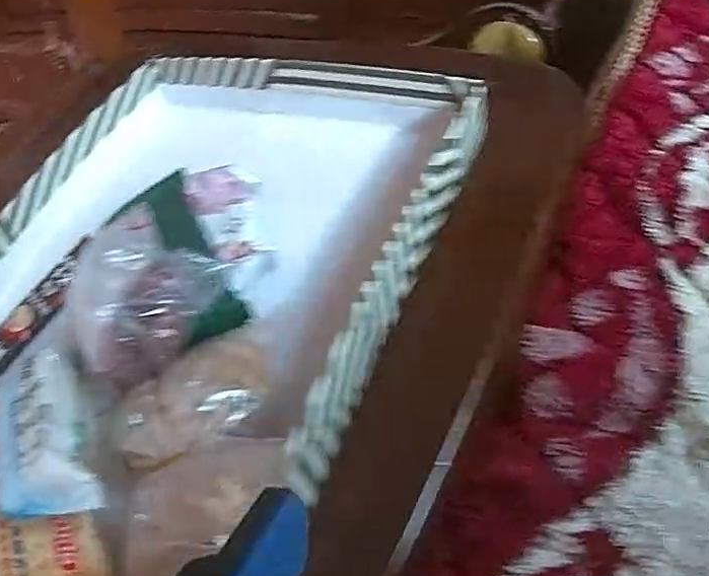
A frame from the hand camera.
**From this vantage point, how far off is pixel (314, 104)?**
34.4 cm

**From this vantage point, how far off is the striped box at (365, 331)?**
22.3 cm

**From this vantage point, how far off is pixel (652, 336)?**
24.1 cm

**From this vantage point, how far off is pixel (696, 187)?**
28.9 cm

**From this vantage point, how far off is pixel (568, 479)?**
21.4 cm

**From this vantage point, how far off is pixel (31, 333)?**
27.9 cm

